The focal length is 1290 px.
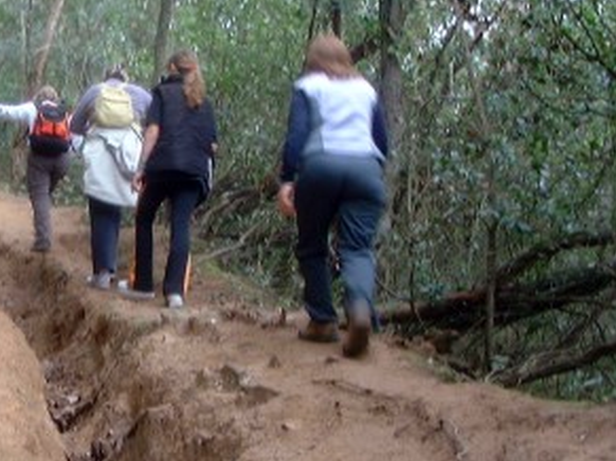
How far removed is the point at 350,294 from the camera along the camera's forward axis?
7692 millimetres

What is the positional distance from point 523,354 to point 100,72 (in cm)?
2187

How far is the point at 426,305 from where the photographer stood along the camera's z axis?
376 inches

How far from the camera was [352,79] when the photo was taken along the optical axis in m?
8.15

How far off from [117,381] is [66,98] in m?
22.2

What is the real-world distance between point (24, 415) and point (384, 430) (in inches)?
98.1

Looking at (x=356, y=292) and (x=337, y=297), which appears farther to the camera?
(x=337, y=297)

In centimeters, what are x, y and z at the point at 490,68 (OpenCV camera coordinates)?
(137, -123, 999)

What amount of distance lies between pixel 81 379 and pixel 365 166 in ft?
9.17

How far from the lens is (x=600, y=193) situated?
9948 millimetres

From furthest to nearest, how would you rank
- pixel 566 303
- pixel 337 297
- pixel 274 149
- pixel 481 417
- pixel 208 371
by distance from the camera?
pixel 274 149, pixel 337 297, pixel 566 303, pixel 208 371, pixel 481 417

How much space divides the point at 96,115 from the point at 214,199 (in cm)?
441

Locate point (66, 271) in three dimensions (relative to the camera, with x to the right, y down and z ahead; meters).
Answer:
(-2.18, 0.37, 11.53)

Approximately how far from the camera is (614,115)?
29.9 ft

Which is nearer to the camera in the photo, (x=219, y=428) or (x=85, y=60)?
(x=219, y=428)

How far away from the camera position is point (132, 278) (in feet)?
35.2

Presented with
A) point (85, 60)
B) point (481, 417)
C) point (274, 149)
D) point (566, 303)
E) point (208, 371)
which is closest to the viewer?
point (481, 417)

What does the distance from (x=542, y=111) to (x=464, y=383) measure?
3246 mm

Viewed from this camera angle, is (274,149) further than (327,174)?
Yes

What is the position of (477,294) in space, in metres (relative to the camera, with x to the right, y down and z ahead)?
(1.21, 0.47, 9.48)

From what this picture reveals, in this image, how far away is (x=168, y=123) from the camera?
9755 mm

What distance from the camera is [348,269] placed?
778 centimetres

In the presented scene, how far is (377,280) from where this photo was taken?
11215 millimetres
